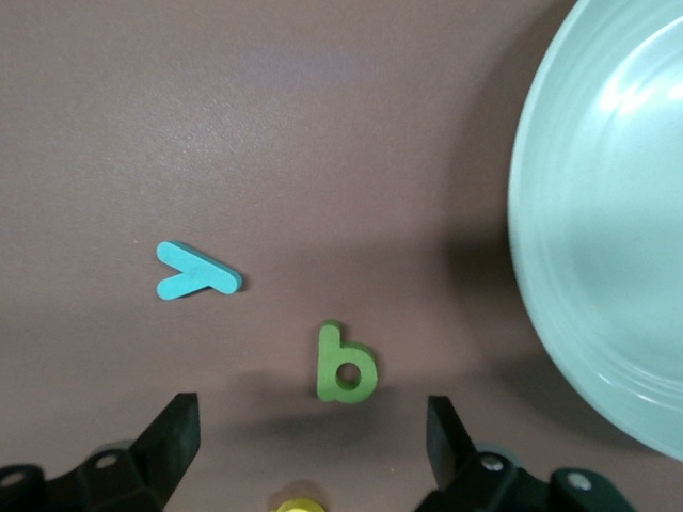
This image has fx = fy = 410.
How far away from the viewer does the green plate near (x=609, y=235) sit? Use a full sentence.
In this image, the depth of the green plate near (x=609, y=235) is roughly 15.5 centimetres.
Homework: in the wrist camera image, how far above or below the gripper axis is the green plate near (x=609, y=235)? Use a full sentence.
In the wrist view, the vertical jog that puts the tool tip in line with the green plate near (x=609, y=235) is 6.9 centimetres up.
Align with the green plate near (x=609, y=235): left or right? Use a full sentence.
In the photo, the green plate near (x=609, y=235) is found to the right of the gripper.
